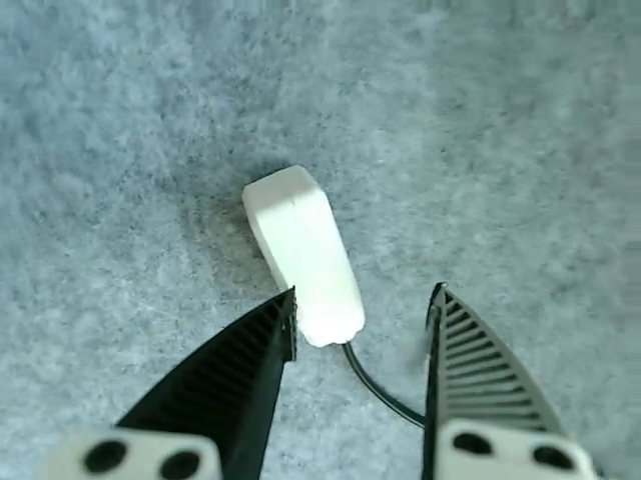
Q1. Hey, how wide's the white rectangular plastic outlet socket near (299, 250)?
A) 0.2 inches
B) 1.8 inches
C) 0.4 inches
D) 0.9 inches
A1. D)

Q2. If you measured the white rectangular plastic outlet socket near (299, 250) with a tape, what would you get along its longest side?
A) 2.2 inches
B) 3.8 inches
A2. A)

